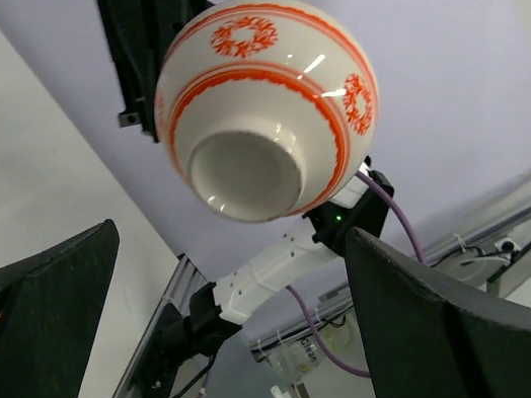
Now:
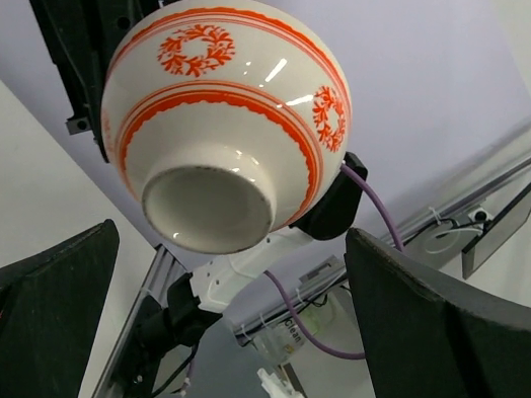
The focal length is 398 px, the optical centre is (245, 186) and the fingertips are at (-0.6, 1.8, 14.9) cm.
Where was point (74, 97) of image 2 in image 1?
[127, 93]
